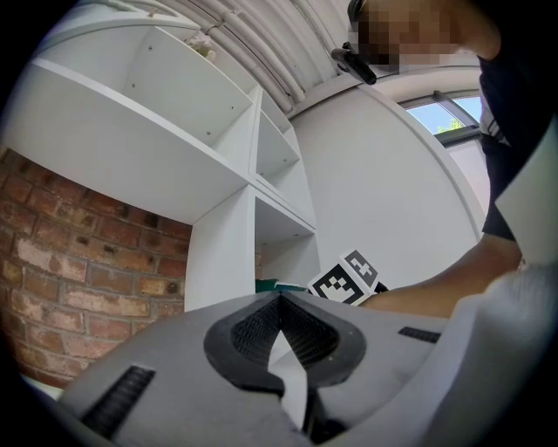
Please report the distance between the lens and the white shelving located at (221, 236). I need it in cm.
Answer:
That's 21.2 centimeters.
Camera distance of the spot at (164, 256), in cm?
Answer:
30.2 centimeters or so.
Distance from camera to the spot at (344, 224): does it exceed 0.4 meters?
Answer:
yes
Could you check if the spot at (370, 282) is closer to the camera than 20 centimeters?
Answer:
yes
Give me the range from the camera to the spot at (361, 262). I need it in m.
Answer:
The spot at (361, 262) sits about 0.158 meters away.
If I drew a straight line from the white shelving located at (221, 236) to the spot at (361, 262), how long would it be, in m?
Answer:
I'd say 0.218 meters.
